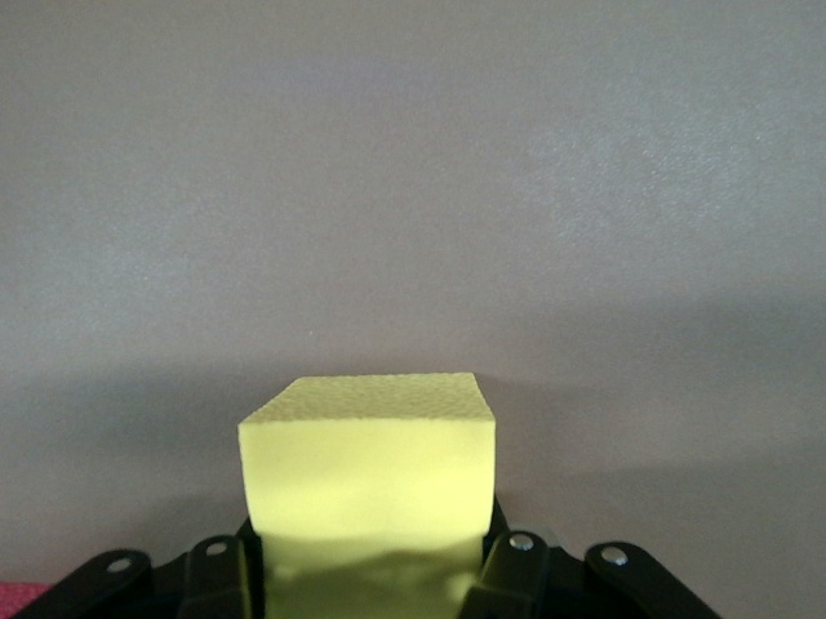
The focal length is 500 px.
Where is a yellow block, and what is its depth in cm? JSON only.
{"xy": [368, 470], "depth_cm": 11.0}
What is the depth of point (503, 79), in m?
0.17
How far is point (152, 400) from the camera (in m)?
0.18
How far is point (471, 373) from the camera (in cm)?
17.3
